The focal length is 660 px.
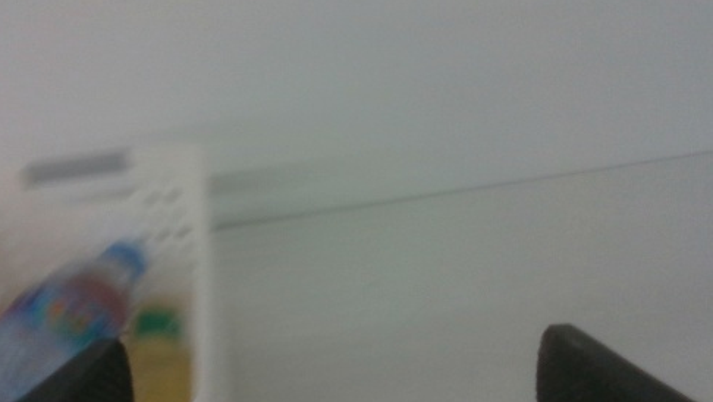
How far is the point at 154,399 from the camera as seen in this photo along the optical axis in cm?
41.5

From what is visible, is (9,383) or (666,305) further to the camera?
(666,305)

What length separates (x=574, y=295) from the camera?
521mm

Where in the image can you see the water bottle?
(52,333)

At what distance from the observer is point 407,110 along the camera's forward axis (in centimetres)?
59.1

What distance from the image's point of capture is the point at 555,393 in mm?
113

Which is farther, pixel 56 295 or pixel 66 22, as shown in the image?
pixel 66 22

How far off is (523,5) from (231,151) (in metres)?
0.273

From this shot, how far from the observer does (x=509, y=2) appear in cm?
55.2

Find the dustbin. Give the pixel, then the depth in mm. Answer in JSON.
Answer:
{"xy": [179, 225], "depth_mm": 485}

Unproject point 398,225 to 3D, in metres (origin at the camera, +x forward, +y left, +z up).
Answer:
(0.615, -0.038, -0.022)

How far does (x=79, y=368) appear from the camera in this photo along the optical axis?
99 mm

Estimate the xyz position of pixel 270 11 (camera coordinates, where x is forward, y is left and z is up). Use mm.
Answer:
(518, 67, 148)

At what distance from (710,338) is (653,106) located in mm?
243

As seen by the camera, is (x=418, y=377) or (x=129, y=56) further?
(x=129, y=56)

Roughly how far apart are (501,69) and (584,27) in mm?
75

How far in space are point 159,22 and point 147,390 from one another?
273 mm

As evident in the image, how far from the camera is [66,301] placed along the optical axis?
1.413 ft

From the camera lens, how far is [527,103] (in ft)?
1.996

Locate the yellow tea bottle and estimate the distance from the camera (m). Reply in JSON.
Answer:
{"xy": [160, 377], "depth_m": 0.427}
